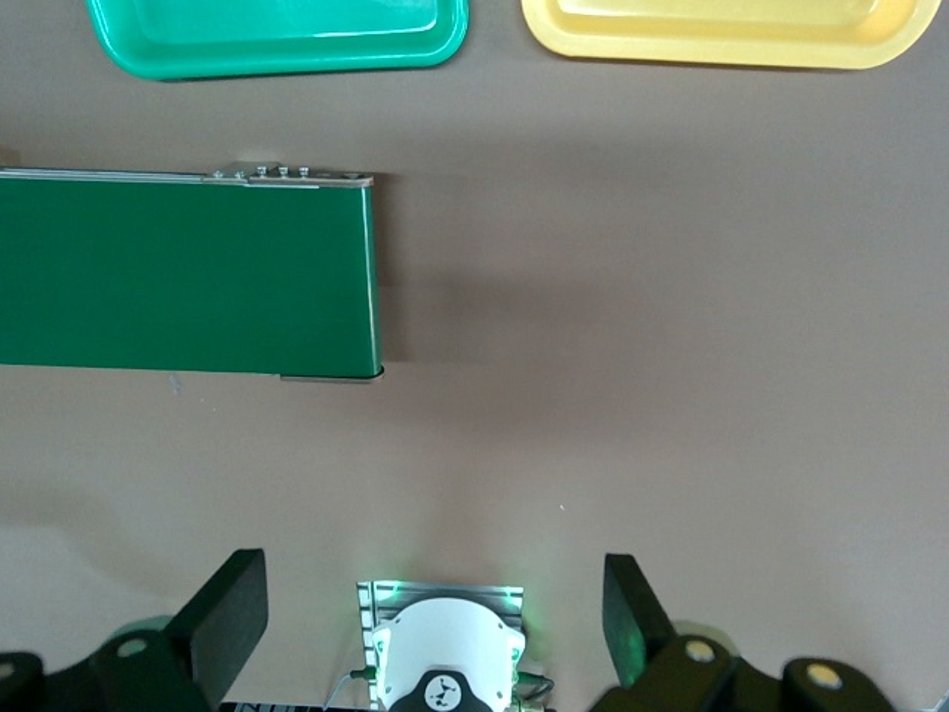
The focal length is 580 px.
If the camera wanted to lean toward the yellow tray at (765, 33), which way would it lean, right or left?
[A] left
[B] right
[B] right
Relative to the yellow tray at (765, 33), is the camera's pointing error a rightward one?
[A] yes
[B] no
[B] no
